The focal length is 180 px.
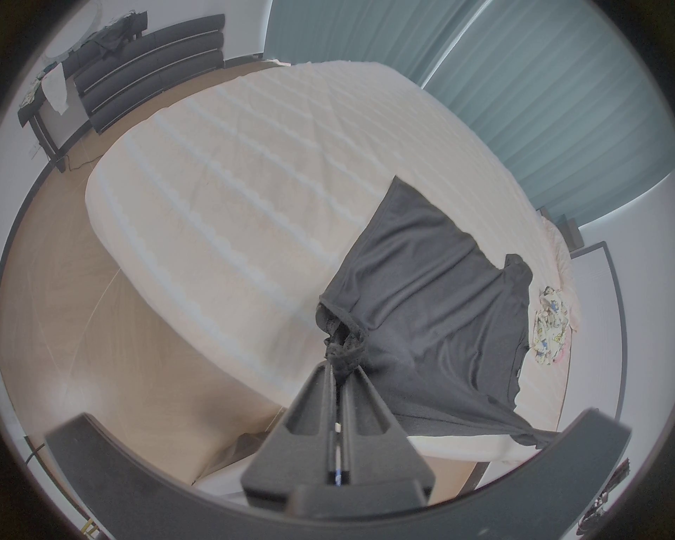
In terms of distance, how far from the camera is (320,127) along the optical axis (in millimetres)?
315

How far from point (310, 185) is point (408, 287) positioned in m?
0.211

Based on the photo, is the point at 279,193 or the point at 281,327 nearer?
the point at 281,327

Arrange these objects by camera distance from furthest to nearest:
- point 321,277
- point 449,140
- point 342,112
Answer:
1. point 449,140
2. point 342,112
3. point 321,277

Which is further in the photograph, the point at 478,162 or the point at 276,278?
the point at 478,162

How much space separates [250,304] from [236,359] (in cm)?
6.4

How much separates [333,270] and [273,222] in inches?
4.00

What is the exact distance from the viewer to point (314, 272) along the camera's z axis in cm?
22.7

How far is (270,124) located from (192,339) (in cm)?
37.6

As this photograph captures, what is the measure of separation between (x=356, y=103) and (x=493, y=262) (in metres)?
0.565

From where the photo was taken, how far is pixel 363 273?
23.5 cm

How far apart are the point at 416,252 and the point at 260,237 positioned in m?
0.235

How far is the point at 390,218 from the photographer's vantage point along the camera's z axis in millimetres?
288

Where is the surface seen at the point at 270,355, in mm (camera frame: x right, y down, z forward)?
(-74, 95, 184)

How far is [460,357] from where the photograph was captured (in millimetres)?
253

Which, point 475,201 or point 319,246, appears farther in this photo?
point 475,201

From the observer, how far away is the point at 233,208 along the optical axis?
21.6cm

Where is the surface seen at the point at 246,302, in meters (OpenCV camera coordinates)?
(-0.102, 0.037, 0.192)

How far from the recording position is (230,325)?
18.0cm

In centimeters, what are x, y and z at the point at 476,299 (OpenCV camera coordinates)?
(28.1, 6.0, 30.9)

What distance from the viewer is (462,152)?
540 millimetres

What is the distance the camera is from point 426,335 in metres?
0.243

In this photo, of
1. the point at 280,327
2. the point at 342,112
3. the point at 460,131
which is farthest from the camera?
the point at 460,131
